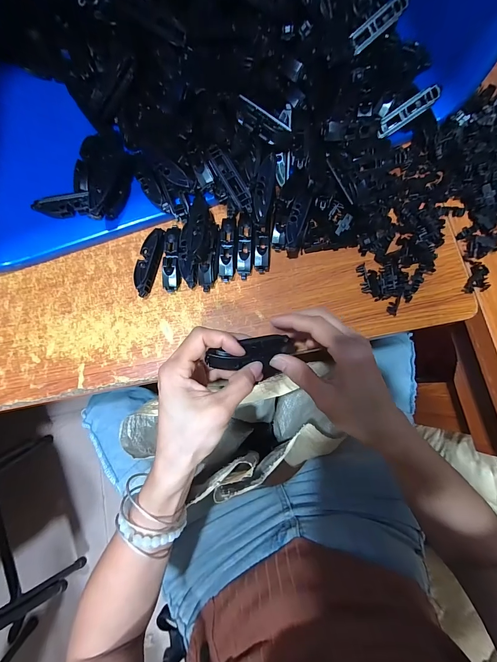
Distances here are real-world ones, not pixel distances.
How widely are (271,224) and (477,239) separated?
0.243 m

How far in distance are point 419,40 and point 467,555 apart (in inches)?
21.31

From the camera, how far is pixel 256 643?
0.881ft

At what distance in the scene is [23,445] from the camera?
2.418 feet

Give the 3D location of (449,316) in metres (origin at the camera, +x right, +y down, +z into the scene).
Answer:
(0.228, -0.017, 0.333)

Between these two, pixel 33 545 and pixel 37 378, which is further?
pixel 33 545

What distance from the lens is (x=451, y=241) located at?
1.152ft

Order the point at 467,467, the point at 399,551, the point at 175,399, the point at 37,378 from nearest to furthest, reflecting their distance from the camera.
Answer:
the point at 175,399 → the point at 37,378 → the point at 399,551 → the point at 467,467

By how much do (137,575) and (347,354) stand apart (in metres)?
0.252

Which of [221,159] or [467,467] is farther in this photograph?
[467,467]

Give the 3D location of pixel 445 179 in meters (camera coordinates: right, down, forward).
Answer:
(0.240, -0.185, 0.356)

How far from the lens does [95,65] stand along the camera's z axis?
33.4cm

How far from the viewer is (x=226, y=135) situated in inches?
11.72

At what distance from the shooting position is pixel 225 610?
0.305 metres

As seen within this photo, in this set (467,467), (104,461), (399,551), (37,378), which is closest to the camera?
(37,378)

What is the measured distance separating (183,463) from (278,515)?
0.799 ft

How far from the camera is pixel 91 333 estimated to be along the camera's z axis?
327 mm

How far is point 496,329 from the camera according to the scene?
0.336 meters

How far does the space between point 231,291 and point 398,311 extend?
0.633 feet

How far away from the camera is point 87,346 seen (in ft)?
1.063

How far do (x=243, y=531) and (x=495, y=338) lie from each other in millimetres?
388

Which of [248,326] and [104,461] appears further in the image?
[104,461]

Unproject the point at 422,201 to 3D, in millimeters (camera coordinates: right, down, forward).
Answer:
(210, -157, 354)
